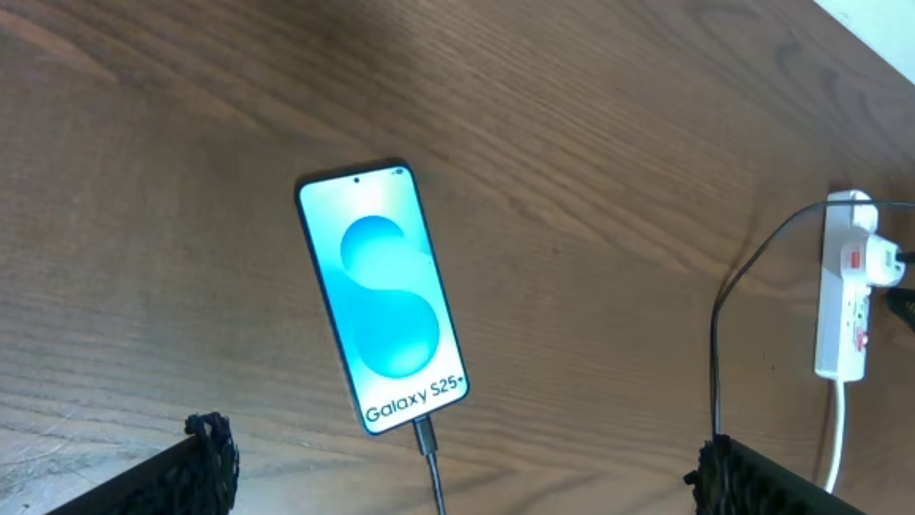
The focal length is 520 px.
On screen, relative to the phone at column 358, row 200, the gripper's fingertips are lower.
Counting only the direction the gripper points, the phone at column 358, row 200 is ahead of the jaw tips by 22.8 centimetres.
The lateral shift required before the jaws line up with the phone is 6.4 centimetres to the left.
